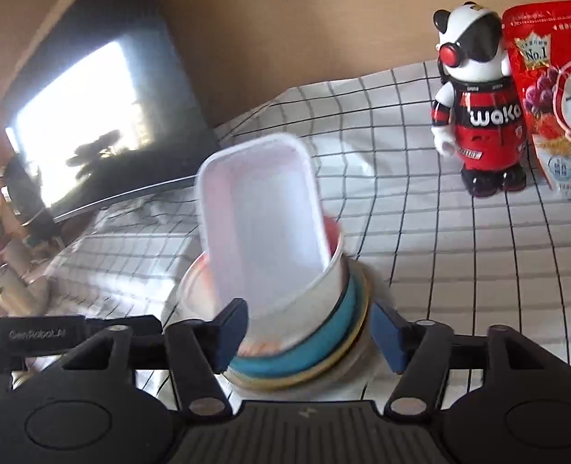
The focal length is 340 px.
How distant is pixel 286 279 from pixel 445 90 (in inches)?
10.76

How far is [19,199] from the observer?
0.839 meters

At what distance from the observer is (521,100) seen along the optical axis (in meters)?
0.281

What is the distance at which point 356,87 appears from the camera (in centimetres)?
46.2

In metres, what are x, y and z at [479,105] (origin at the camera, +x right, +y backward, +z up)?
(0.209, -0.313, 0.138)

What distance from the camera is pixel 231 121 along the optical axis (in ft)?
1.848

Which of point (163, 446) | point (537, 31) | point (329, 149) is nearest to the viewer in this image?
point (163, 446)

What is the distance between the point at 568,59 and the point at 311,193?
0.315 metres

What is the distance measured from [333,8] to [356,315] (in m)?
0.408

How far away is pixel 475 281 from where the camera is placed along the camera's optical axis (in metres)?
0.316

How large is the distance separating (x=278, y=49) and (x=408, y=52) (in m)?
0.199

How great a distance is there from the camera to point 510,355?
69 millimetres

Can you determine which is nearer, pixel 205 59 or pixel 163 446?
pixel 163 446

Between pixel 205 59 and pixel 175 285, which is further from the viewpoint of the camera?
pixel 205 59

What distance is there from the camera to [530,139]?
0.311m

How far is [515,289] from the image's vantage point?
0.933ft

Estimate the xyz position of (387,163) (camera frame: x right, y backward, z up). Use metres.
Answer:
(0.146, -0.471, 0.099)

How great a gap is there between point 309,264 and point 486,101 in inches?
10.17

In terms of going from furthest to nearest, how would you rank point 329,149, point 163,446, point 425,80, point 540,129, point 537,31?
point 329,149 → point 425,80 → point 540,129 → point 537,31 → point 163,446

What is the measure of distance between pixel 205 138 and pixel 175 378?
0.482 meters

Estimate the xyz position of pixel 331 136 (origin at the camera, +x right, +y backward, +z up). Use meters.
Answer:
(0.068, -0.500, 0.144)

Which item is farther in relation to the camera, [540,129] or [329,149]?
[329,149]

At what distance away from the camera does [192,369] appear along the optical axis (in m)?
0.070
